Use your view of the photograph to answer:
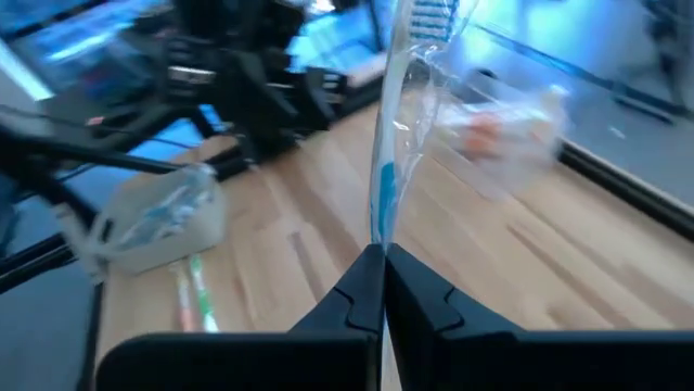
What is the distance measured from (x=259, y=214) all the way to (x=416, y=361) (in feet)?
1.874

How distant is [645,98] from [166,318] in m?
2.177

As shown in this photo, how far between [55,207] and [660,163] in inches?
78.28

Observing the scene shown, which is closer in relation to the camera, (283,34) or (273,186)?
(283,34)

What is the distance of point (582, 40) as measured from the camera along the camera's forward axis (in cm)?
217.4

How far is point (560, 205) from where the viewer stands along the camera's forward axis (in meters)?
0.468

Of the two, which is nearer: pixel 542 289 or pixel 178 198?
pixel 542 289

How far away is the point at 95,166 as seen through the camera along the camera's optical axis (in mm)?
614

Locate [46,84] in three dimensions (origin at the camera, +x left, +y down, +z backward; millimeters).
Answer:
(2662, -959, -3002)

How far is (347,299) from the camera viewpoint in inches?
2.70

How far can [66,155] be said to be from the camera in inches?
22.23

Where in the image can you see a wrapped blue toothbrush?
[393, 141]

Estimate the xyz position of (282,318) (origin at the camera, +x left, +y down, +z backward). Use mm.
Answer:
(94, 163, -464)

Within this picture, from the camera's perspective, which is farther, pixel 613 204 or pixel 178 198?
pixel 178 198

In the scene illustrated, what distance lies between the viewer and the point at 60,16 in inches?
112.28

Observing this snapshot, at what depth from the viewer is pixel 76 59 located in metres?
3.037

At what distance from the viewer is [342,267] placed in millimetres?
494

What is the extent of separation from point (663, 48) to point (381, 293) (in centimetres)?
204.8
